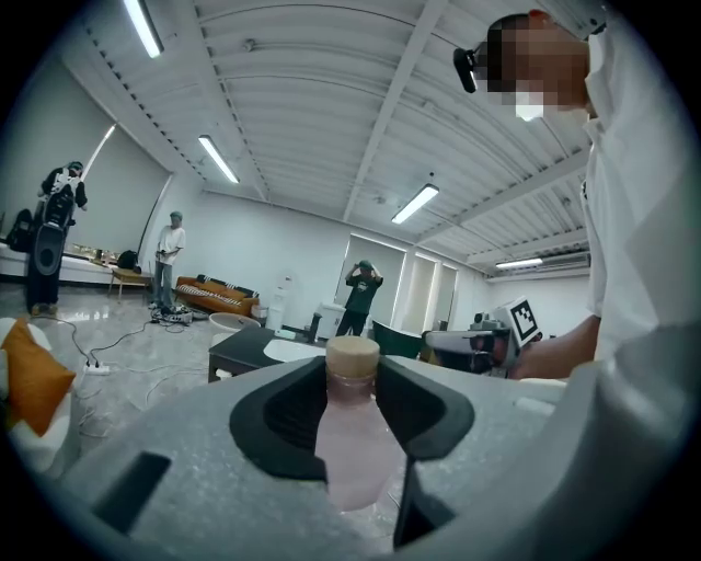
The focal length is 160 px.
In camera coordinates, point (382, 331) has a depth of 339.0 cm.
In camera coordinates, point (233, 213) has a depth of 343.9 cm.
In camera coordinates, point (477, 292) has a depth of 455.0 cm.
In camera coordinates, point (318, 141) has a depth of 183.1 cm.
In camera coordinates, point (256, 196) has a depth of 341.1 cm.
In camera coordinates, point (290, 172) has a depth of 259.0 cm.
